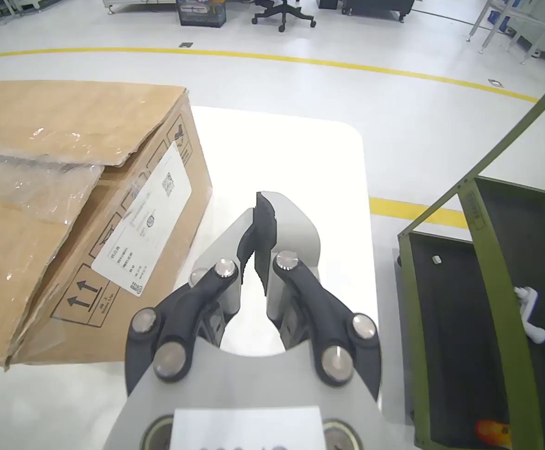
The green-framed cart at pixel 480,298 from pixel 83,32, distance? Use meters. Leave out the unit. 3.91
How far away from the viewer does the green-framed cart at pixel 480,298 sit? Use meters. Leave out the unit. 0.78
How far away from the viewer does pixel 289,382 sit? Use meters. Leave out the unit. 0.06
